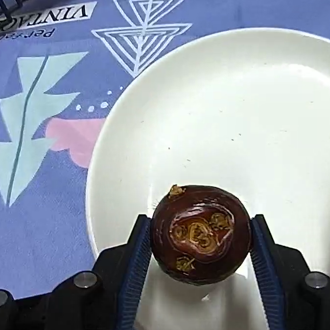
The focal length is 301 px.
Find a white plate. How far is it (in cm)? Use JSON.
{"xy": [277, 101], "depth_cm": 22.7}
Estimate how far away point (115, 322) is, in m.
0.064
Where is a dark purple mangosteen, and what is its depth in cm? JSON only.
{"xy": [201, 234], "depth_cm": 10.6}
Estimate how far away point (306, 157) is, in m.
0.207
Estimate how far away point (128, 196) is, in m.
0.185
